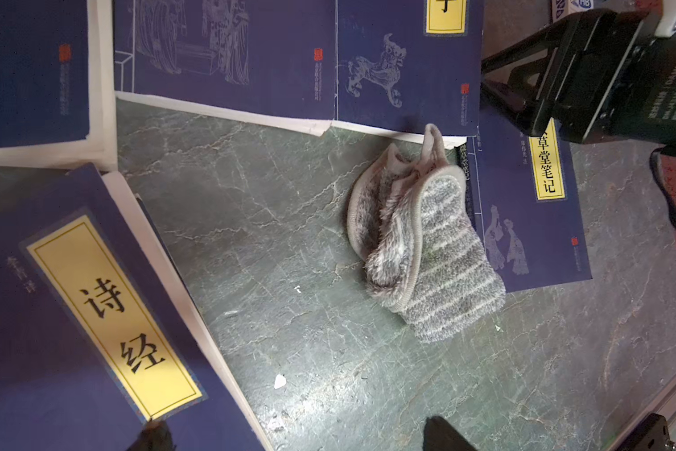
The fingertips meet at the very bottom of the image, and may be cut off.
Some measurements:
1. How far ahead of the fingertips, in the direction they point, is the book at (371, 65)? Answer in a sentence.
Only counting the approach direction, the book at (371, 65) is forward of the fingertip plane by 19.7 centimeters.
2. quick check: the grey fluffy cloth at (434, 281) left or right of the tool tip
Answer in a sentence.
To bring the tool in line with the grey fluffy cloth at (434, 281), nudge it right.
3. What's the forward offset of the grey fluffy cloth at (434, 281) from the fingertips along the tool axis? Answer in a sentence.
The along-axis distance from the fingertips to the grey fluffy cloth at (434, 281) works out to 11.3 centimeters.
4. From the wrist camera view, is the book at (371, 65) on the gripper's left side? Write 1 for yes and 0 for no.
0
